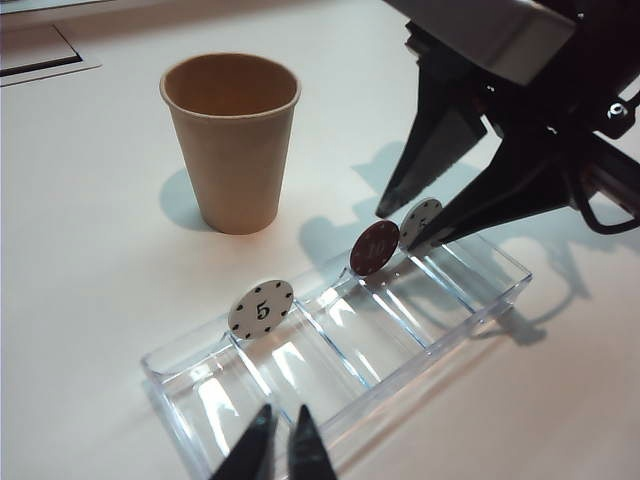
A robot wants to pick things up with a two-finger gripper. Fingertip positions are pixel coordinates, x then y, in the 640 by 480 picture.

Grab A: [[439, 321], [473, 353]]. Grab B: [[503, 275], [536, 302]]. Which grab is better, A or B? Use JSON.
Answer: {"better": "A", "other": "off_balance"}

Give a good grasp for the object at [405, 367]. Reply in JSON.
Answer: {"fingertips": [[413, 333], [450, 373]]}

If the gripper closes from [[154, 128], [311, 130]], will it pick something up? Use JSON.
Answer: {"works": true}

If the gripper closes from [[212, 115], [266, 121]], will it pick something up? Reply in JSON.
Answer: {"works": false, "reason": "too_narrow"}

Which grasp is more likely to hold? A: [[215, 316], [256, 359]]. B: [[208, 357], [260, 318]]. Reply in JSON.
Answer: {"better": "A", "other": "finger_hits_object"}

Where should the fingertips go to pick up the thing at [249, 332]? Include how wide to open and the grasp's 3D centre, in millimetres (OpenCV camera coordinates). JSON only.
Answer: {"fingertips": [[193, 359], [316, 287]], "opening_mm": 77, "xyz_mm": [-36, 42, 240]}

